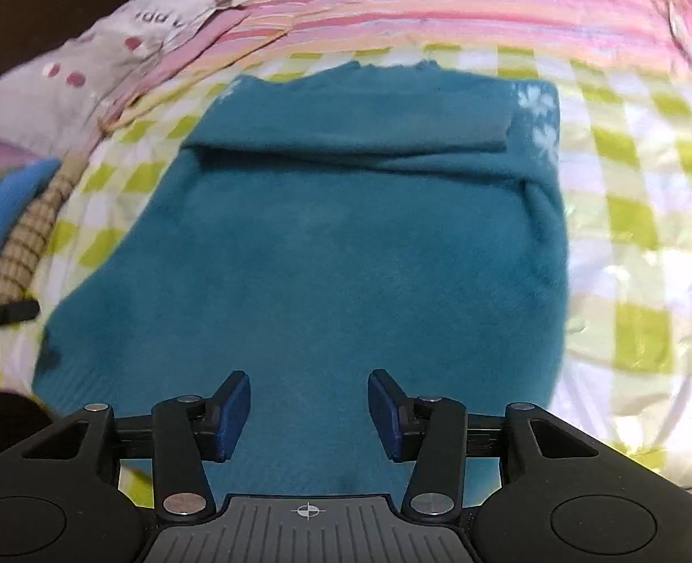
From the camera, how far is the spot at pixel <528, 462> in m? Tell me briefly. Maybe 0.066 meters.
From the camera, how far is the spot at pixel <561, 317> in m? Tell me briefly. Maybe 0.273 meters.
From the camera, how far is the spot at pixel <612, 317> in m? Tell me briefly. Maybe 0.275 meters.
